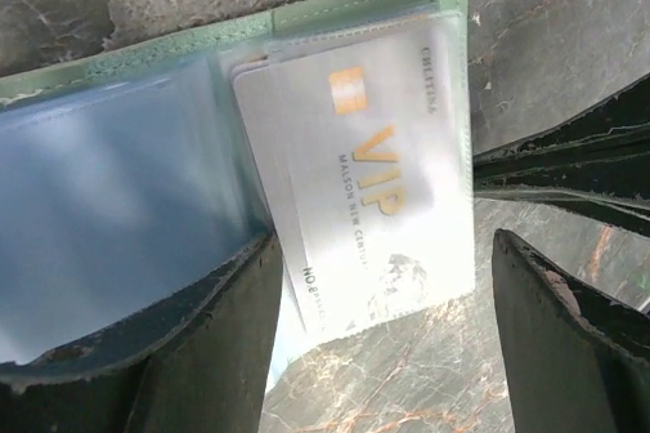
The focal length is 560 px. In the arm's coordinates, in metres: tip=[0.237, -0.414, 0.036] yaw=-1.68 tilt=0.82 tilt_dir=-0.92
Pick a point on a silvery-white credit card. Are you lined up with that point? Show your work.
Silvery-white credit card: at (348, 108)
Where the gripper would land if lowered vertically: (364, 232)
Error right in the image ≈ -0.005 m
Error up in the image ≈ 0.037 m
Image right, in the arm's axes = (cos(yaw), sin(yaw)) = (cos(-1.68), sin(-1.68)) = (-0.109, -0.994)
Image up, in the arm's axes = (-sin(yaw), cos(yaw)) = (0.994, -0.109)
Move = error right * image right + error up * image up = -0.005 * (-0.109, -0.994) + 0.037 * (0.994, -0.109) = (0.037, 0.001) m
Target = tip + move = (0.237, -0.414) + (0.037, 0.001) = (0.274, -0.413) m
Distance to move = sqrt(0.037^2 + 0.001^2) = 0.037 m
Lined up (within 0.02 m)? 0.037 >= 0.02, so no
